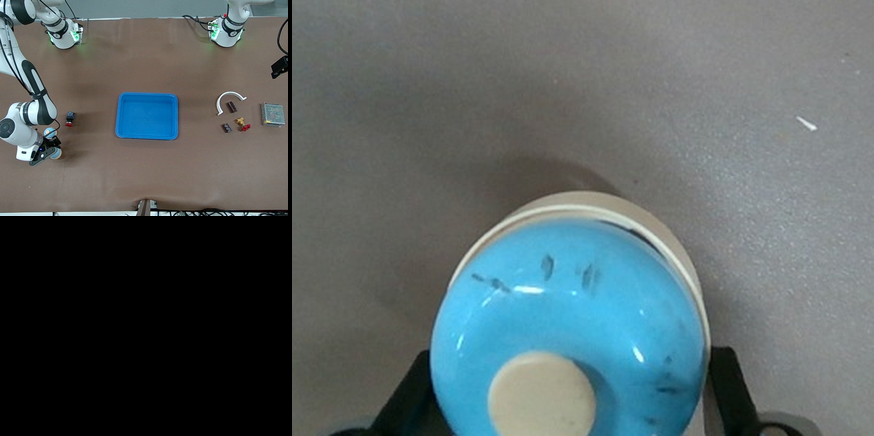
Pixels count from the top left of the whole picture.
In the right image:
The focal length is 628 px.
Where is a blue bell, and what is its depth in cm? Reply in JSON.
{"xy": [568, 369], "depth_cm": 11.3}
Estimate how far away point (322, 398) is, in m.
0.179
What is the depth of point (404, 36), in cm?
17.8
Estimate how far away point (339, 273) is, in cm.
17.9
